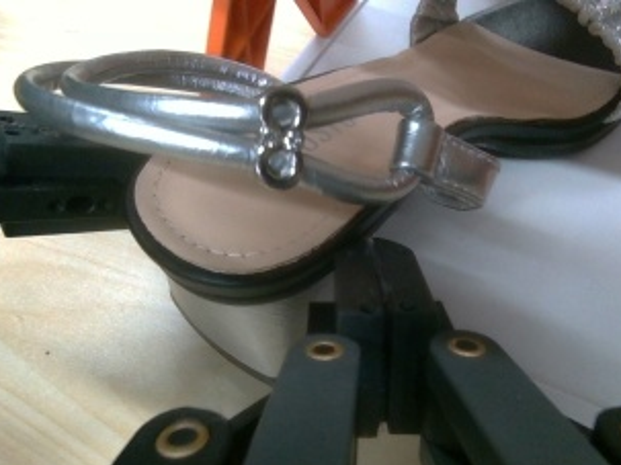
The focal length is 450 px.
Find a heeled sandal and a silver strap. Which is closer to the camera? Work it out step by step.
Heeled sandal: pixel (517, 80), depth ≈ 17.6 cm
Silver strap: pixel (232, 119), depth ≈ 6.7 cm
Comparison: 6.7 < 17.6
Closer to the camera: silver strap
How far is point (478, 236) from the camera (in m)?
0.155
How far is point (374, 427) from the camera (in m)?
0.076
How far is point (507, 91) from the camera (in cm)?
17.1
